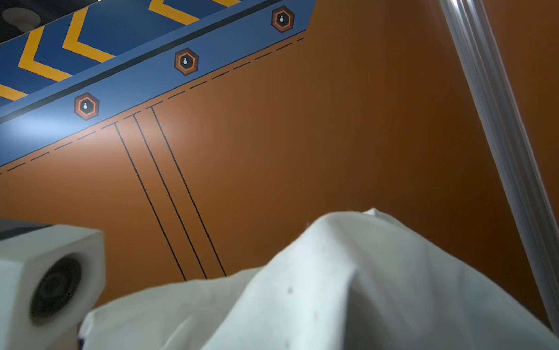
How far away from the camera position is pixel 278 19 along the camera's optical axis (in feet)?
1.374

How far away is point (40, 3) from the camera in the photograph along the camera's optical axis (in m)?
1.642

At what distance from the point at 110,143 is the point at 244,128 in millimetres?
249

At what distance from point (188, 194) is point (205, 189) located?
0.033 m

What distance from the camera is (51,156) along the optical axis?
41.8cm

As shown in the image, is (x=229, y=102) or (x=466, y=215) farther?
(x=466, y=215)

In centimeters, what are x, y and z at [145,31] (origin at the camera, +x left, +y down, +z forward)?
(24.6, -24.6, 40.3)

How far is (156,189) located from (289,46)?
36.1 cm

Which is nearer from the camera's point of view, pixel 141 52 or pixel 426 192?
pixel 141 52

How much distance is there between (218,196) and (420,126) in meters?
0.428

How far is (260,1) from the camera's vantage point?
413mm

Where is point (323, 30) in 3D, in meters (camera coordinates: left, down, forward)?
(-0.085, -0.262, 0.428)

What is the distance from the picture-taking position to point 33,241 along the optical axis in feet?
0.282

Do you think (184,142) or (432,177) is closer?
(184,142)

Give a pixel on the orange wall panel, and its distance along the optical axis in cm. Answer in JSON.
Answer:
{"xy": [313, 137], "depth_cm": 45.0}

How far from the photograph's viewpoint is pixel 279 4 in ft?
1.364

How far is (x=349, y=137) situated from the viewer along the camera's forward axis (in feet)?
1.497

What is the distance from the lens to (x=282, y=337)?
68 mm
